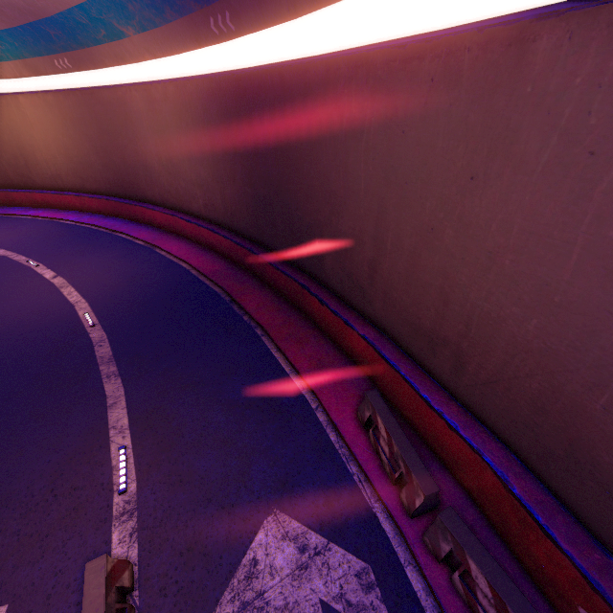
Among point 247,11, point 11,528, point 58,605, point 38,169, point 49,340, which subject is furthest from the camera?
point 38,169

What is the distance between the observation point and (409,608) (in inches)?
200

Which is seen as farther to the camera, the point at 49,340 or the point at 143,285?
the point at 143,285

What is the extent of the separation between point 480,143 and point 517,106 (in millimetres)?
637

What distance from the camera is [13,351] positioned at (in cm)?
1078

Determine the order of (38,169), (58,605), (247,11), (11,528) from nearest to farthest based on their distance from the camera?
1. (58,605)
2. (11,528)
3. (247,11)
4. (38,169)

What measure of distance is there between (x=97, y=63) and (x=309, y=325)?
1788cm

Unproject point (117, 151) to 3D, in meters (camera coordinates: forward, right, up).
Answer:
(19.39, -11.97, 9.79)

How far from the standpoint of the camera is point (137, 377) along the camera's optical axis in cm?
952

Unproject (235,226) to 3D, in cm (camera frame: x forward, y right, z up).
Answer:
(1508, -351, 393)

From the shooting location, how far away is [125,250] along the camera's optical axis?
17672mm

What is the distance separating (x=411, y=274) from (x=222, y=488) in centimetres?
634

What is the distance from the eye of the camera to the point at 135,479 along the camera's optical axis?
6973 mm

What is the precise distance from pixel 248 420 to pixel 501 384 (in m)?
5.90

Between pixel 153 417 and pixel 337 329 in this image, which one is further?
pixel 337 329

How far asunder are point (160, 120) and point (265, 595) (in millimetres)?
19052

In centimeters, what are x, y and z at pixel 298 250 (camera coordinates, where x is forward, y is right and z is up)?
(1149, -31, 210)

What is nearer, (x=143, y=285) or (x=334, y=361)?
(x=334, y=361)

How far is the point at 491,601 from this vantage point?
4.59 m

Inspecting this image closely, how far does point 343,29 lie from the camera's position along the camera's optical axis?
682cm

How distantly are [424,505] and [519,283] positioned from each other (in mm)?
4379

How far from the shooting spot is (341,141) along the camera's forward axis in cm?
762

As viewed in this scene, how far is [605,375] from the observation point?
3992mm
